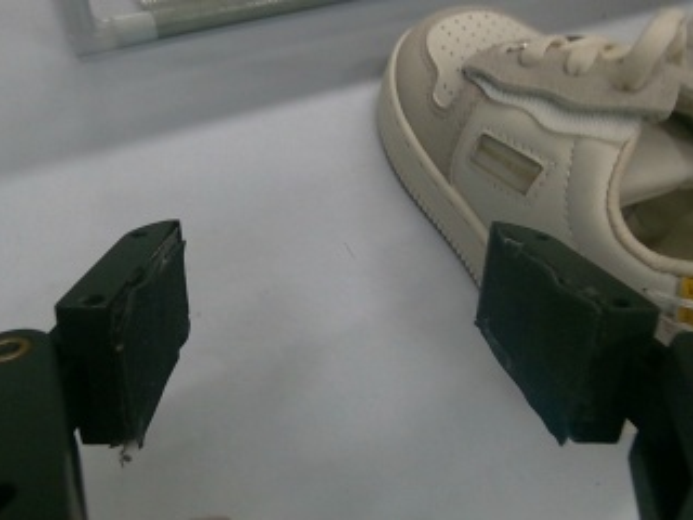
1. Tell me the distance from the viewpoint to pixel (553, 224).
The depth is 0.13 m.
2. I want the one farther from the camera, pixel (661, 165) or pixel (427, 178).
The more distant is pixel (427, 178).
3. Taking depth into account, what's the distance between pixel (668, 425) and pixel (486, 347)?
Close to 0.09 m.
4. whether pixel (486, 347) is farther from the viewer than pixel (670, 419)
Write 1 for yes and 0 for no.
1
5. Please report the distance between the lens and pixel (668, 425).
Roughly 0.07 m.
